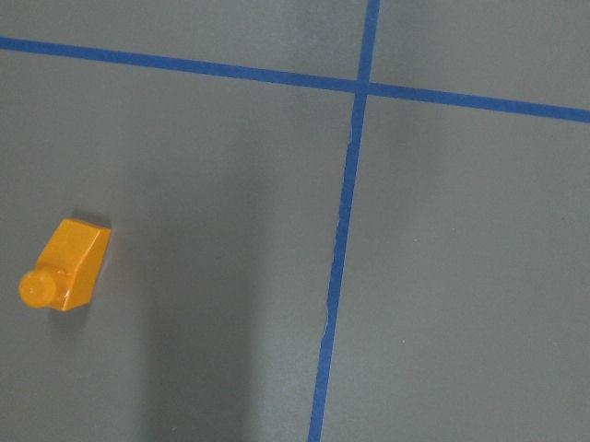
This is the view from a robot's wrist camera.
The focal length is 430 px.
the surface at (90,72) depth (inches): 14
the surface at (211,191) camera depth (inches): 14
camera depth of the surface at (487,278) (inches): 13
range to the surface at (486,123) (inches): 13
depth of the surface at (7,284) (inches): 14
